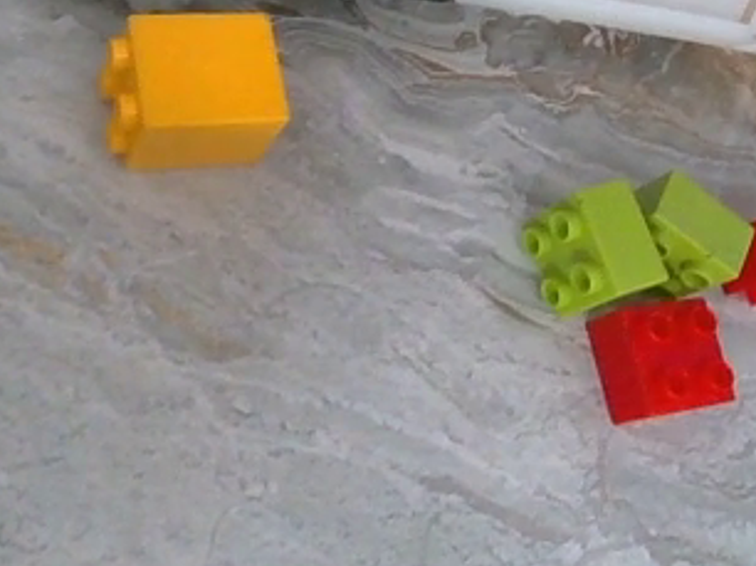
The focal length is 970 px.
Suppose I flip the picture like a mirror. Where does the orange-yellow brick @ (191, 80) land relative to the lime green lego @ (591, 245): right or left? Format: JSON
=> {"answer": "right"}
If I'm looking into the lens and want the lime green lego @ (591, 245) moved next to the orange-yellow brick @ (191, 80), do I move it to my left or right? Format: JSON
=> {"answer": "right"}
Tearing strips off a print of this image starting at its top, which of the orange-yellow brick @ (191, 80) or the lime green lego @ (591, 245) is torn away first? Format: JSON
=> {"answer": "the orange-yellow brick"}
